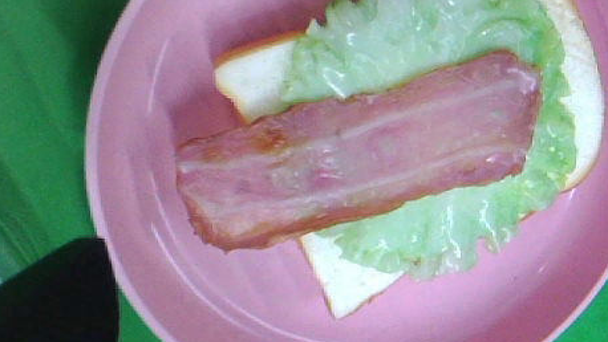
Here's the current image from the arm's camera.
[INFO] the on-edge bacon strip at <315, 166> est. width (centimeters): 4
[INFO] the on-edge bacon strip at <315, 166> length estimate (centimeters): 13
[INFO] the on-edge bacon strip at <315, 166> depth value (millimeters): 222
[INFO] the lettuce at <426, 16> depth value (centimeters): 23
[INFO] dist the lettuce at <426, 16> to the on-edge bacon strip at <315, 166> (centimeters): 6
